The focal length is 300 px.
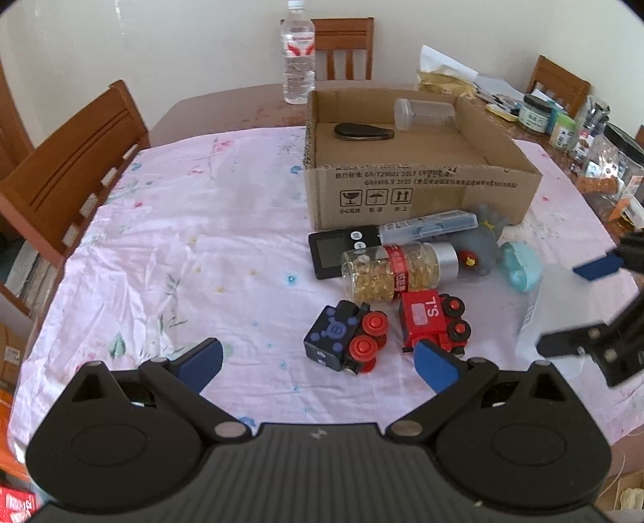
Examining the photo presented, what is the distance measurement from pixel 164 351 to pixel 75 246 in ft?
0.797

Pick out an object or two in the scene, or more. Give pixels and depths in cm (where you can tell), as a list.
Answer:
- cardboard box [417, 190]: 25.9 cm
- pink floral cloth [181, 241]: 29.5 cm
- black case [362, 131]: 38.9 cm
- water bottle [298, 56]
- blue toy train [345, 337]: 20.0 cm
- clear flat case [426, 227]

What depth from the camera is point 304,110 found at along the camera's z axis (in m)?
0.507

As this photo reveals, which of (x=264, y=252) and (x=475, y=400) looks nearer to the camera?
(x=475, y=400)

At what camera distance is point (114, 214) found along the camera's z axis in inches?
13.18

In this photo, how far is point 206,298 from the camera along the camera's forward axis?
0.252m

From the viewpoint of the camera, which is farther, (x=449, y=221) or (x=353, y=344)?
(x=449, y=221)

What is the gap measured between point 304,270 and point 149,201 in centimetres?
24.4

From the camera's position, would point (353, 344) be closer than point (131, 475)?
No

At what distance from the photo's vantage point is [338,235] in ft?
0.934

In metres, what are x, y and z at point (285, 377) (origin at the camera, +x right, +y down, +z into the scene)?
(-0.025, 0.079, 0.210)

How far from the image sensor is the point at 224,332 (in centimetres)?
23.3

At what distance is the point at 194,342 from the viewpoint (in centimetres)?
22.6

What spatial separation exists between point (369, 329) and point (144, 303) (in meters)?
0.204

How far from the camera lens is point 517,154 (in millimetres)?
277

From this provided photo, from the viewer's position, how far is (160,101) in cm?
113.8

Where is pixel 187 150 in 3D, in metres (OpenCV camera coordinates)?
(-0.210, -0.193, 0.422)

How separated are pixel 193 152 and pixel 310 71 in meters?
0.273
